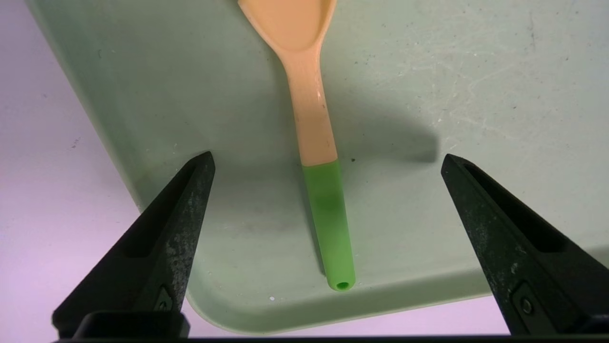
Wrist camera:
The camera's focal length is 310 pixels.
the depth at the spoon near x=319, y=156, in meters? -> The spoon near x=319, y=156 sits about 0.110 meters away.
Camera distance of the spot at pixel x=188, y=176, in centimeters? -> Depth: 10.2 centimeters.
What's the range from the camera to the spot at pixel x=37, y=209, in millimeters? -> About 129 millimeters from the camera.
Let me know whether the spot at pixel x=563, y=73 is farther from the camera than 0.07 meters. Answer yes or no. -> yes
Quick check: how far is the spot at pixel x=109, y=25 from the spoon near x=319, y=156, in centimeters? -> Close to 8.0 centimeters.
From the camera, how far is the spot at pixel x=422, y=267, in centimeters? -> Close to 15.8 centimeters.
